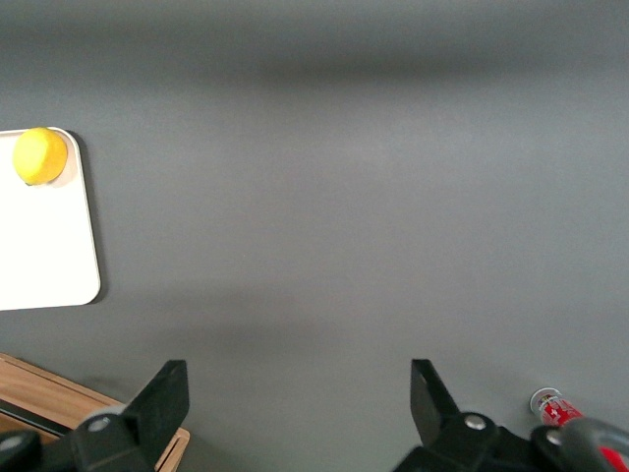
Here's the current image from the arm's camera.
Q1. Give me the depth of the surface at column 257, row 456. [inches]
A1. 23.9 inches.

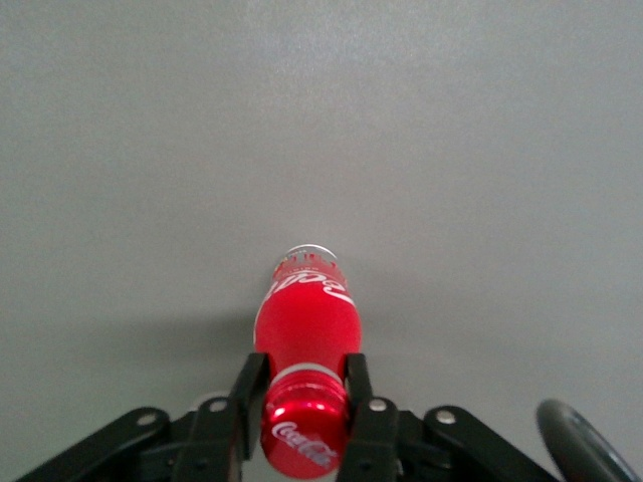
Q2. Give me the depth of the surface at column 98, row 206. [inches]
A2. 10.9 inches.

